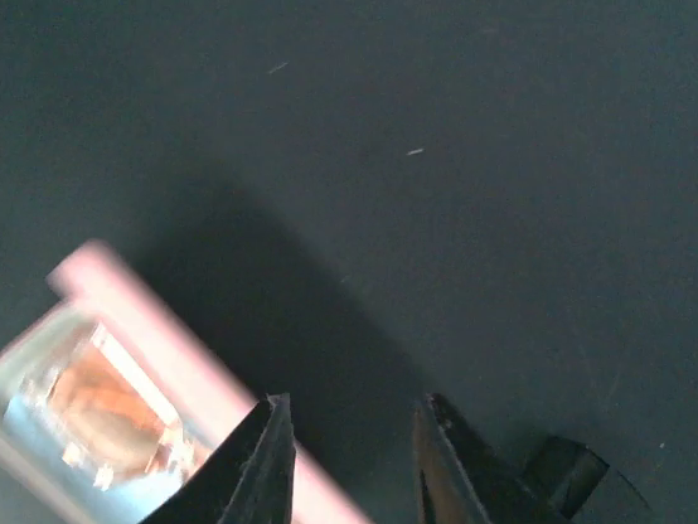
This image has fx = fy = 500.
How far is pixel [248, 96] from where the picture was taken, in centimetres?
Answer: 25.1 centimetres
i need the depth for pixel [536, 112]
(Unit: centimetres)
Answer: 29.4 centimetres
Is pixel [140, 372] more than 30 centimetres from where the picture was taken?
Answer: no
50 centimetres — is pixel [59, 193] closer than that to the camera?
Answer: yes
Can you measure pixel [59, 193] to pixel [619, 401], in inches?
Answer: 12.8 inches
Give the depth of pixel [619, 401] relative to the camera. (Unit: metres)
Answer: 0.295 metres
